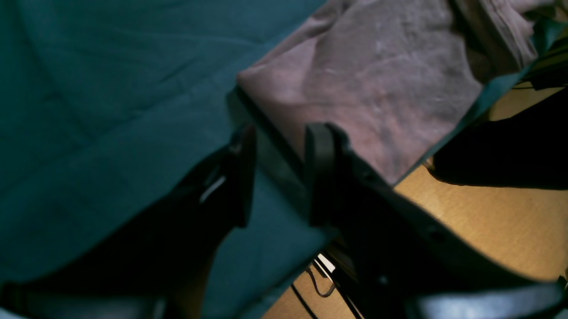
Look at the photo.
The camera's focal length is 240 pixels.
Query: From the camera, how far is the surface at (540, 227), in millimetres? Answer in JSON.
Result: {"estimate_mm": 1331}
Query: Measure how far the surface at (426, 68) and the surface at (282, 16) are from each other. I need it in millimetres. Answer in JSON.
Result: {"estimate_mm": 127}
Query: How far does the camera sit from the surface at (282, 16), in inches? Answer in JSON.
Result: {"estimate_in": 8.0}
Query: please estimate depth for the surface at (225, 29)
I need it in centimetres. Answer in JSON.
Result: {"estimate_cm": 19.2}
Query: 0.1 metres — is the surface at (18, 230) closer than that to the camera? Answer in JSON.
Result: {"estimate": false}
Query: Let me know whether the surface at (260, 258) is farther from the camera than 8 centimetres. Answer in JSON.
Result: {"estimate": true}
